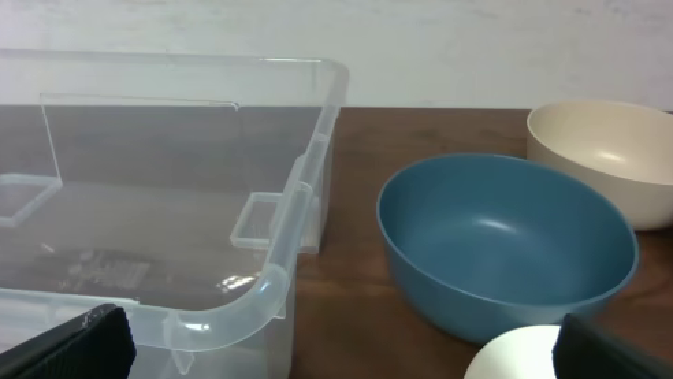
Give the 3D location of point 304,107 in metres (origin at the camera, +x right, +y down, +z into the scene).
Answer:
(-0.027, -0.070, 0.378)

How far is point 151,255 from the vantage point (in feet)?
1.173

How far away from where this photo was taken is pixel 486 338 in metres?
0.262

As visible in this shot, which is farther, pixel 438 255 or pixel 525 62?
pixel 525 62

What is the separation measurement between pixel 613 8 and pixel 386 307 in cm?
47.5

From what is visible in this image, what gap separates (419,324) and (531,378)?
0.076 meters

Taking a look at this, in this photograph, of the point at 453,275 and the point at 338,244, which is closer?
the point at 453,275

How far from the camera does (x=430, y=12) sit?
1.753 ft

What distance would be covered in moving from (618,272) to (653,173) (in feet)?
0.784

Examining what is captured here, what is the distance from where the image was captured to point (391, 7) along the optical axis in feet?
1.740

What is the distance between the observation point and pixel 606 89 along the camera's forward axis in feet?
1.915

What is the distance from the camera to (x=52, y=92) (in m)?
0.388

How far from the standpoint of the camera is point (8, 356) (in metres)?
0.068

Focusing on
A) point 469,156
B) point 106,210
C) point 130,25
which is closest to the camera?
point 469,156

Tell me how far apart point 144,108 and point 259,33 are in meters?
0.218

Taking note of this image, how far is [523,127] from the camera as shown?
554 millimetres

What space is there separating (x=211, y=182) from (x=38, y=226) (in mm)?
153

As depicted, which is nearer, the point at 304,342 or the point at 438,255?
the point at 304,342

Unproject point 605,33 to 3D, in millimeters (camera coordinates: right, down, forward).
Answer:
(334, -194, 544)

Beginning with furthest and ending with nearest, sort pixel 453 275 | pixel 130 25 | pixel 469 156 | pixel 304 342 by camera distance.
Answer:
pixel 130 25
pixel 469 156
pixel 453 275
pixel 304 342

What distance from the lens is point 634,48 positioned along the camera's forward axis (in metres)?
0.553

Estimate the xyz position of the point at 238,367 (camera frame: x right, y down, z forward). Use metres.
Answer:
(-0.040, 0.072, 0.180)

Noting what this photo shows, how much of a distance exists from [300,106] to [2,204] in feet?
0.982
